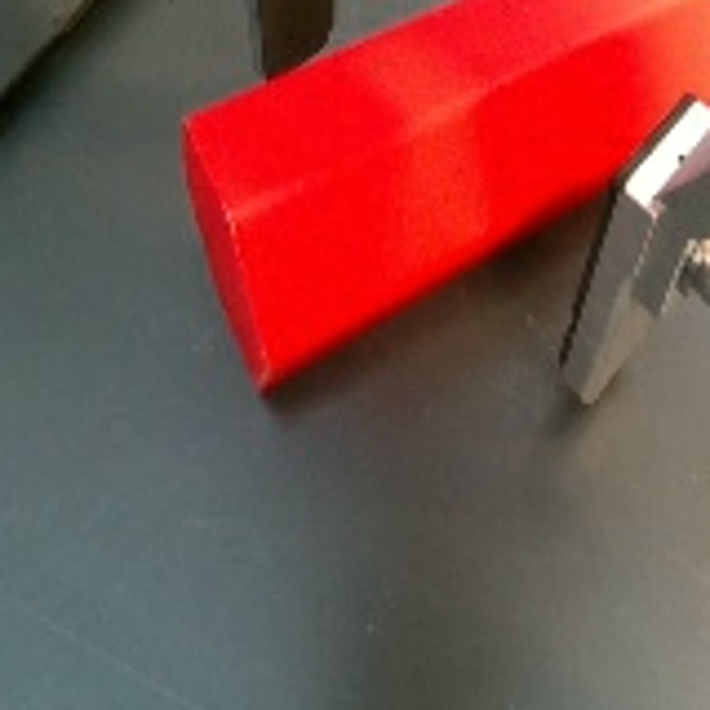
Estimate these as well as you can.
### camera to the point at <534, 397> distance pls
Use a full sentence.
The distance between the lens and the point at <534, 397> is 5.3 inches.

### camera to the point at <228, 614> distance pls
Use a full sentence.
The distance between the lens and the point at <228, 614> is 4.6 inches.

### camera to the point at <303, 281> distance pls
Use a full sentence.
The distance between the lens and the point at <303, 281> is 4.5 inches.

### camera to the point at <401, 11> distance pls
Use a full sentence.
The distance between the lens and the point at <401, 11> is 7.7 inches.

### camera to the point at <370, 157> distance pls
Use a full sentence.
The distance between the lens and the point at <370, 157> is 4.5 inches.

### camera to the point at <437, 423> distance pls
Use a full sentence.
The distance between the lens and the point at <437, 423> is 5.2 inches.

